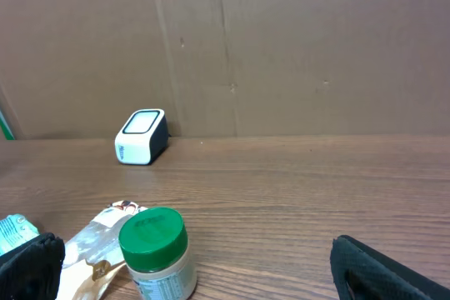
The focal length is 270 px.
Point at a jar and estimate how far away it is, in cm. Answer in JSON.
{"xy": [153, 237], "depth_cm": 25.5}
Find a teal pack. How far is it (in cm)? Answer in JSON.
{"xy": [11, 232], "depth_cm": 38.0}
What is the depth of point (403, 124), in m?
0.523
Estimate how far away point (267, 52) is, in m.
0.549
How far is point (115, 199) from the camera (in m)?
0.481
